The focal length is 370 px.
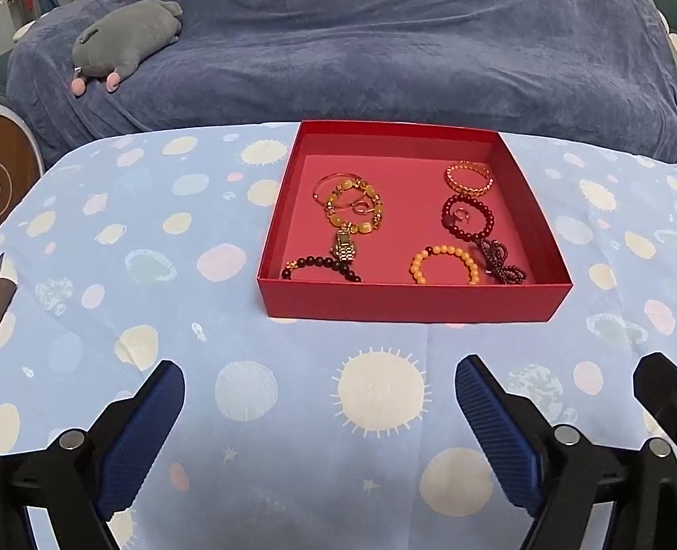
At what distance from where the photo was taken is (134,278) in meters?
0.32

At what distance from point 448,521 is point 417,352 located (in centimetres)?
12.9

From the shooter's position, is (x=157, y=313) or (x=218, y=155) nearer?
(x=157, y=313)

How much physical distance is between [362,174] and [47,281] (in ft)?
1.26

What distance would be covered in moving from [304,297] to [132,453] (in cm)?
20.2

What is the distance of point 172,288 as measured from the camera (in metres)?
0.32

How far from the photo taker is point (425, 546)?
0.597 ft

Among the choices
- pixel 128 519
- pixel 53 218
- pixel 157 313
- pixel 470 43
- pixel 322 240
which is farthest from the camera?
pixel 470 43

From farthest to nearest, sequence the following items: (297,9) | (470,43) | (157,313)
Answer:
(297,9) → (470,43) → (157,313)

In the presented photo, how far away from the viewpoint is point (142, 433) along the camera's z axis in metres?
0.08

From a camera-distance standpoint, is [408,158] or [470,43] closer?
[408,158]

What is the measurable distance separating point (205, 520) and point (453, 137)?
454 mm

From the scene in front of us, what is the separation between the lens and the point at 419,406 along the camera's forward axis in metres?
0.25

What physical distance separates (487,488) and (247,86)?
93.8 centimetres

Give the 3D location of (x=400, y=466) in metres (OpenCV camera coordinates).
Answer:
(0.042, 0.126, 0.219)

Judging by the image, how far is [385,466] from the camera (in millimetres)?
220

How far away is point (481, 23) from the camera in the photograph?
3.107 ft

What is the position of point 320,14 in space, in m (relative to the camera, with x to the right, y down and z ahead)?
(-0.047, -0.854, 1.005)

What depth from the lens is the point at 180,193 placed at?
1.335 ft

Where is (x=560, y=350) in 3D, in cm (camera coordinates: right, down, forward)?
(18.6, 6.4, 26.7)

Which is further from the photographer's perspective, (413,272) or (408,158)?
(408,158)

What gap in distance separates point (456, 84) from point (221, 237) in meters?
0.76

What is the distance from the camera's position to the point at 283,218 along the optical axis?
0.33m
